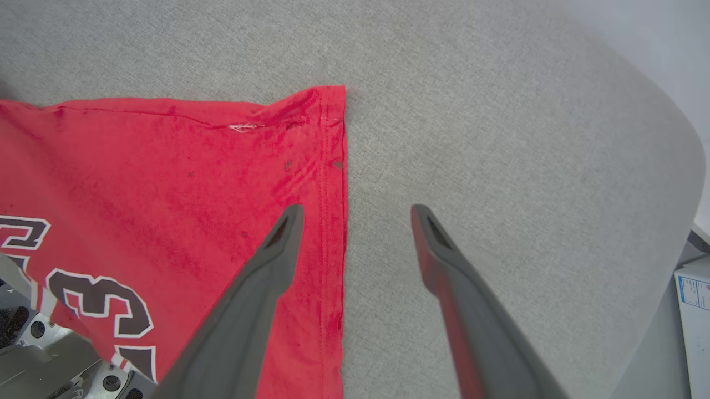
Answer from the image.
**Can you tell if pixel column 301, row 349 is more than 10 centimeters away from the camera?**
yes

**the camera and pixel column 246, row 274 more than 20 centimeters apart?**
no

**Find the depth of pixel column 348, row 292.**
roughly 21.4 centimeters

**Estimate the true distance between pixel column 331, row 26 and pixel column 637, row 136.**
roughly 31.7 centimeters

**From this vantage point, how far off is pixel column 637, row 136?**
roughly 25.7 centimeters

**i need the depth for pixel column 331, row 26**
roughly 22.0 centimeters

